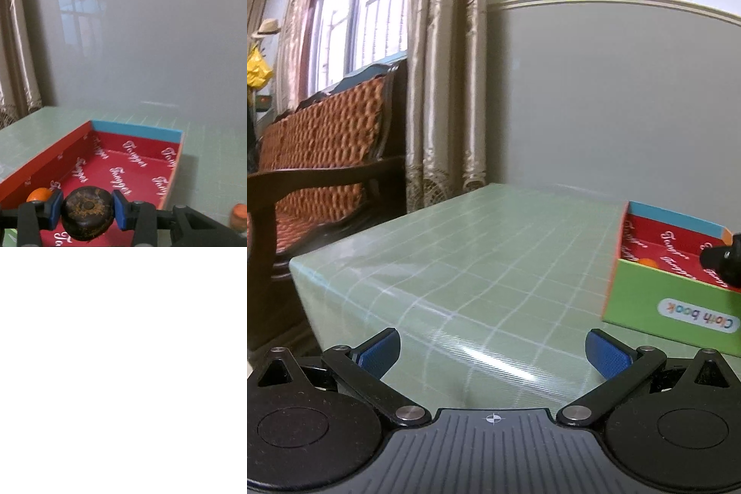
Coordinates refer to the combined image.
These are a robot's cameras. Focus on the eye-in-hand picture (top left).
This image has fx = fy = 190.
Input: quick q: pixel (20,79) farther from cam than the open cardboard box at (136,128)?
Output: yep
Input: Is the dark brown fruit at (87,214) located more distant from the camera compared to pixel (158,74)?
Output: nope
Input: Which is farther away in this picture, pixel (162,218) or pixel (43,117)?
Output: pixel (43,117)
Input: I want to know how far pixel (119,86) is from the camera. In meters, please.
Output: about 0.573 metres
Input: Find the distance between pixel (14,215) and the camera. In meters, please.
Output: about 0.075 metres
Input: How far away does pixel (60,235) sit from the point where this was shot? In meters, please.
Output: about 0.174 metres
